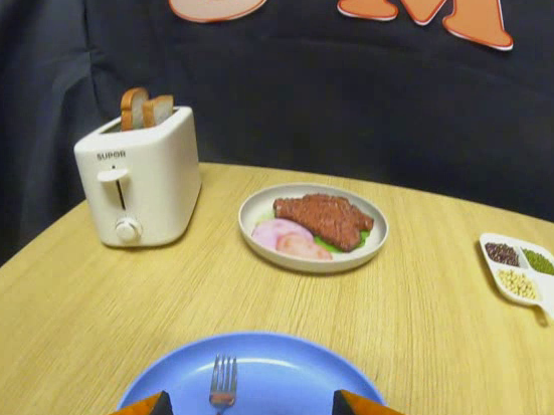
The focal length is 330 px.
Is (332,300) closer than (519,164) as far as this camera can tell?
Yes

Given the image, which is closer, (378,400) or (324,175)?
(378,400)

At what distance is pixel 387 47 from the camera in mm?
553

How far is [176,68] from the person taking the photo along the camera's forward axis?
718 millimetres

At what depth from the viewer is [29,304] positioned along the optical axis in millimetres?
294

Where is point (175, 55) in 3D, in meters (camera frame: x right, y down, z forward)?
(-0.231, -0.437, 0.699)

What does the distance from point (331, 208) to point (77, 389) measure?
0.399 meters

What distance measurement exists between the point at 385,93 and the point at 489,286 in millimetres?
455

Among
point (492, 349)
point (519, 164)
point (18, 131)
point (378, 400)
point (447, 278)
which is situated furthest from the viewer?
point (18, 131)

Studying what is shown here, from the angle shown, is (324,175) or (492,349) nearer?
(492,349)

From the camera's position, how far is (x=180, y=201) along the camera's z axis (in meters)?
0.413

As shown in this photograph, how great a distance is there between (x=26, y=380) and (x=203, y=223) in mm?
340

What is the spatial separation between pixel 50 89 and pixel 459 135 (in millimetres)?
965

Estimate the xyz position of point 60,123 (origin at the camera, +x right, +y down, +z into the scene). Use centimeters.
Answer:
(-55.7, -29.0, 71.9)

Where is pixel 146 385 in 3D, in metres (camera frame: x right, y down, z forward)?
(-0.099, 0.151, 0.199)

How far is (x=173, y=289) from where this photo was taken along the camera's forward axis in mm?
340

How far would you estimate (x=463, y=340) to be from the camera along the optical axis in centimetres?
27.7

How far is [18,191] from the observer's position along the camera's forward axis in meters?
0.675

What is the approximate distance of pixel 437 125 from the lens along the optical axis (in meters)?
0.600

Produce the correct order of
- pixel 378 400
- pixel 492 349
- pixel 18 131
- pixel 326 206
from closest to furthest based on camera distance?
pixel 378 400, pixel 492 349, pixel 326 206, pixel 18 131

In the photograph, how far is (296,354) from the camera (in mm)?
247

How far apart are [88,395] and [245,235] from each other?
27.4 cm

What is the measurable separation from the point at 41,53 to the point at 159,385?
0.914 m
